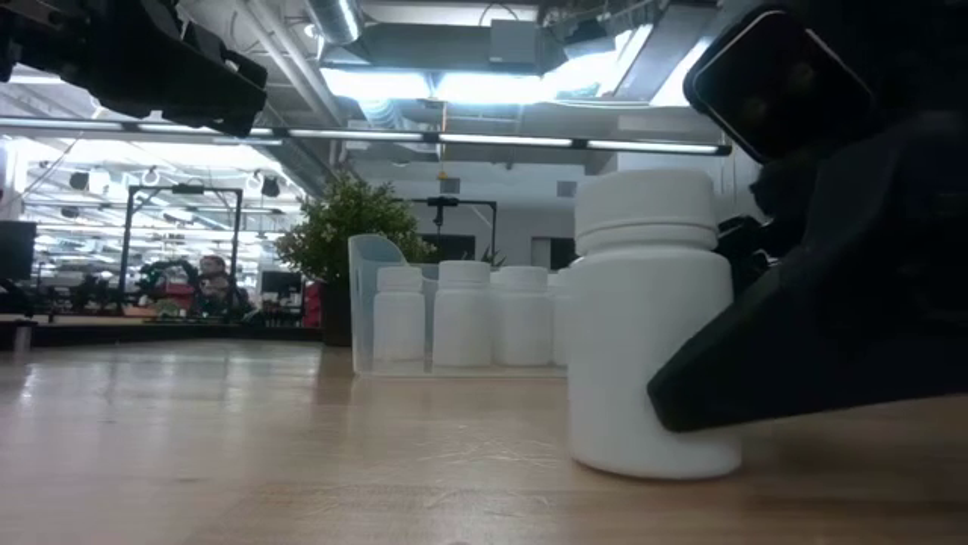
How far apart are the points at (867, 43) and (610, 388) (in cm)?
11.5
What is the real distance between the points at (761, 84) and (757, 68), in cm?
0.5
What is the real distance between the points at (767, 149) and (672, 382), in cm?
10.7
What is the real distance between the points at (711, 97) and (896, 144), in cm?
7.4
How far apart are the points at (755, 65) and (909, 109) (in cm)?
4.1
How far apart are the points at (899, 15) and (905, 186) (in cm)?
5.2
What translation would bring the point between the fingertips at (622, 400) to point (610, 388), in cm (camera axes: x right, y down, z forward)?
0.1, 0.1, 1.7
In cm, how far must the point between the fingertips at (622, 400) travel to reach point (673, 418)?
2.0
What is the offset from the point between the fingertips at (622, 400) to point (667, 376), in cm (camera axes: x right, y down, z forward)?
0.5, -1.0, -1.8
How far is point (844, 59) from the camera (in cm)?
13.0
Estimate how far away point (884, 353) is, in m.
0.105
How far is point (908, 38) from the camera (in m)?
0.124
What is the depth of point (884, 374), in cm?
10.3
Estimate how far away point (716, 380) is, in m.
0.105
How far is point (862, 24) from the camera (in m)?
0.128
